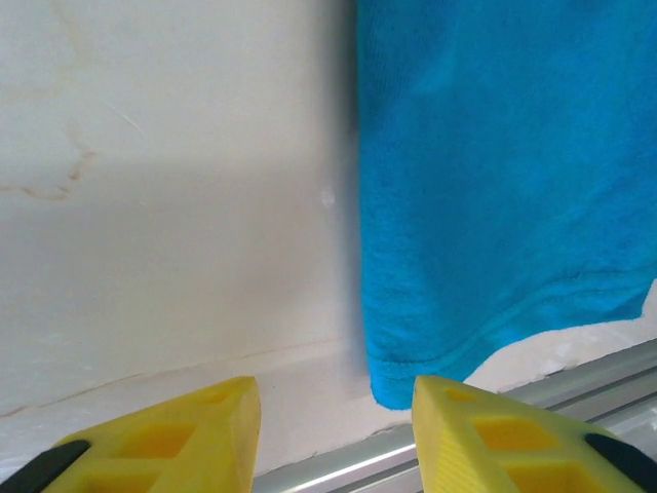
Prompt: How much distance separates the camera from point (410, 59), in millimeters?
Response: roughly 83 millimeters

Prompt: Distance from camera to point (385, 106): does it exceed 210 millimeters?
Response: no

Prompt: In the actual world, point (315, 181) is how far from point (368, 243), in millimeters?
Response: roughly 23 millimeters

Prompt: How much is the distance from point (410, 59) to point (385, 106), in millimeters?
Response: roughly 10 millimeters

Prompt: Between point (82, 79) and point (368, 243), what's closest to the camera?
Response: point (82, 79)

